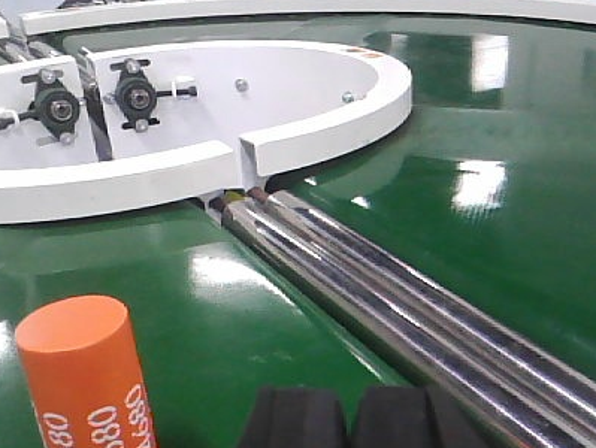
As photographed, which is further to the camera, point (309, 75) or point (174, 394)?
point (309, 75)

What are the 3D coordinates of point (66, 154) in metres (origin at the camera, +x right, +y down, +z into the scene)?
(-0.327, -0.099, 1.081)

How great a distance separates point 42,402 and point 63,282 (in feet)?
0.747

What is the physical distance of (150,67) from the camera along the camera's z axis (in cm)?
110.4

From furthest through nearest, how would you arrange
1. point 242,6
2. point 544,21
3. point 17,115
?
point 242,6 → point 544,21 → point 17,115

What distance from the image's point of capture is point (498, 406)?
356mm

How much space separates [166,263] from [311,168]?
209mm

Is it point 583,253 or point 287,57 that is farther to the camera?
point 287,57

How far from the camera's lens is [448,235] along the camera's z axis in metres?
0.541

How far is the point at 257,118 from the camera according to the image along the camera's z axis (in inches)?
44.09

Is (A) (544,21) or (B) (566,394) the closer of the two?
(B) (566,394)

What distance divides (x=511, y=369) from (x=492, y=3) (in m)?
1.167

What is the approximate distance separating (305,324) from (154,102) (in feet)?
2.398

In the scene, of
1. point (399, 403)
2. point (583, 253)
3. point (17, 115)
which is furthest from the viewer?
point (17, 115)

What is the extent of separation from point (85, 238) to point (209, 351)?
0.678ft

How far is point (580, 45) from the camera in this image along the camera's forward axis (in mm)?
1122

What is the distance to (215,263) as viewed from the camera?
1.742 feet

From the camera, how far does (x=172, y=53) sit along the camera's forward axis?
3.632 feet

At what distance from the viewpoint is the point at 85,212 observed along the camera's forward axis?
607 mm

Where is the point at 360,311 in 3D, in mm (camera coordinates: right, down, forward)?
(39, 54, 451)

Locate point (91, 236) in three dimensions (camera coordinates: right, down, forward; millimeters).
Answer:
(-159, 10, 586)

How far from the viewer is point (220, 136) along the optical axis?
114.5 cm

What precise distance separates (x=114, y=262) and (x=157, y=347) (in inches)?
5.00
